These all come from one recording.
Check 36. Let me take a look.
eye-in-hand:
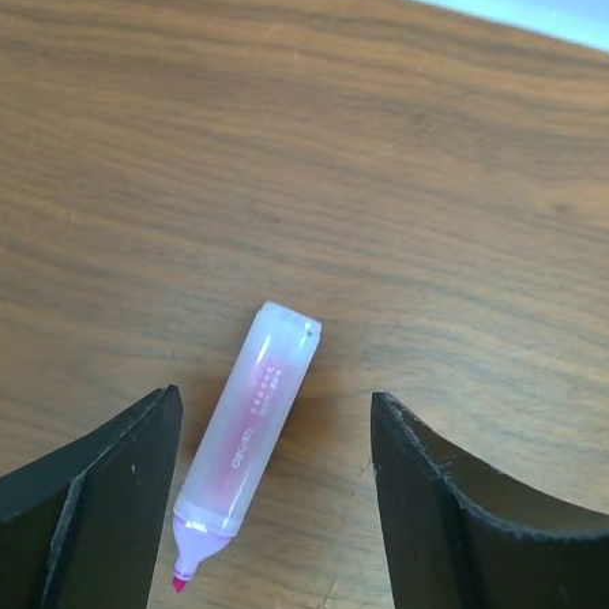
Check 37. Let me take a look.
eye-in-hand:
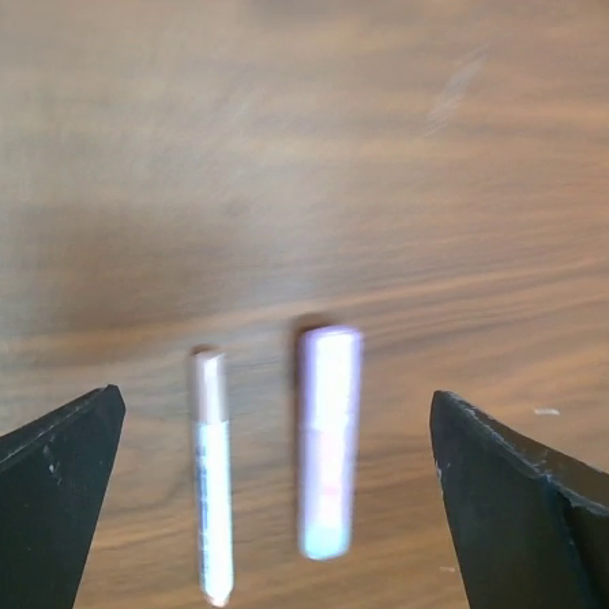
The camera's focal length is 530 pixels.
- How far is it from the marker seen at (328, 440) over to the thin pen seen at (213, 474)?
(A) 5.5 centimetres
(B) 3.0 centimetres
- A
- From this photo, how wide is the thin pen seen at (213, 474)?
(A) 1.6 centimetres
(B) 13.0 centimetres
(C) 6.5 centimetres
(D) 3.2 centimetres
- A
